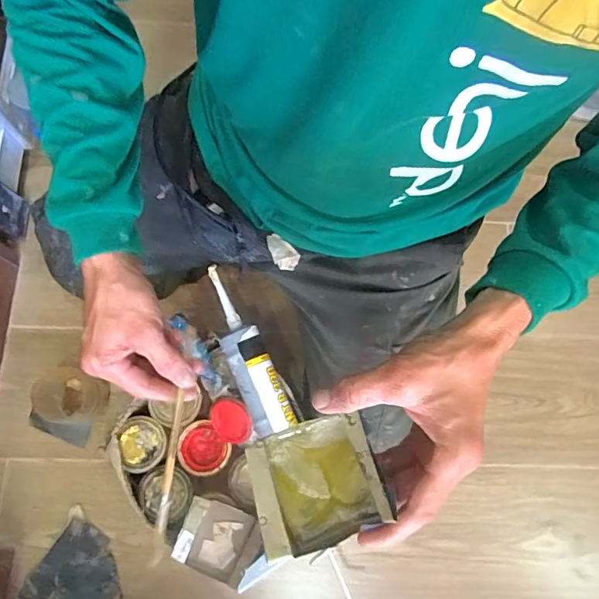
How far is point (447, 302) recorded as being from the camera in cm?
56.2

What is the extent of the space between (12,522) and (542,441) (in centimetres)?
81.2

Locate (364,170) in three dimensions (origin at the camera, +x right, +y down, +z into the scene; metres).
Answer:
(0.052, -0.103, 0.381)

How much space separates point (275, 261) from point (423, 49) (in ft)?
0.906

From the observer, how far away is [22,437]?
0.726 meters

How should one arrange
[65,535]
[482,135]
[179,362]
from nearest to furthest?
1. [482,135]
2. [179,362]
3. [65,535]

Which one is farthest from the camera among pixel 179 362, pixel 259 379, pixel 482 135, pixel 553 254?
pixel 259 379

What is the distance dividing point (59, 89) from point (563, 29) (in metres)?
0.333

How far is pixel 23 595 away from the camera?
0.665 metres

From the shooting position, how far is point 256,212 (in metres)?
0.507

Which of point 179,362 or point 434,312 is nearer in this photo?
point 179,362

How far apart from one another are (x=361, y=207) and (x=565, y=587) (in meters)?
0.656

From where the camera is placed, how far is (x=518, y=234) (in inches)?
13.82

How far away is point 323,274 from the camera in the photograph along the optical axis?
21.62 inches

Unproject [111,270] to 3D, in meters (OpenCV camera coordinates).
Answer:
(-0.146, -0.022, 0.368)

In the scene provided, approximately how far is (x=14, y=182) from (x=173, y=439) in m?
0.665

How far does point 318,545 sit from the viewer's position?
1.023 feet

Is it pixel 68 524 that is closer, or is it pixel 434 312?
pixel 434 312

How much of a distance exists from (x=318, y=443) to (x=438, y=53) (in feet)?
0.827

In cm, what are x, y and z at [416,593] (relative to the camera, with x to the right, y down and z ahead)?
(17.6, 44.0, 71.4)

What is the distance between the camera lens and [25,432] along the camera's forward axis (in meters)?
0.728

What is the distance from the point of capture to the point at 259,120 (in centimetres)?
38.6

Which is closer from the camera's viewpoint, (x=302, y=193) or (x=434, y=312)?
(x=302, y=193)
